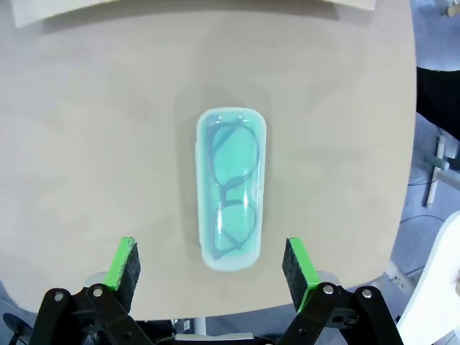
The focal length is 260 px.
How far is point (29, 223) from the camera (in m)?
0.24
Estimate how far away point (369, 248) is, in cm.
31.7
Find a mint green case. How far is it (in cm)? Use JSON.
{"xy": [231, 133], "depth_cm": 21.9}
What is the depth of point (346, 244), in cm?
30.7
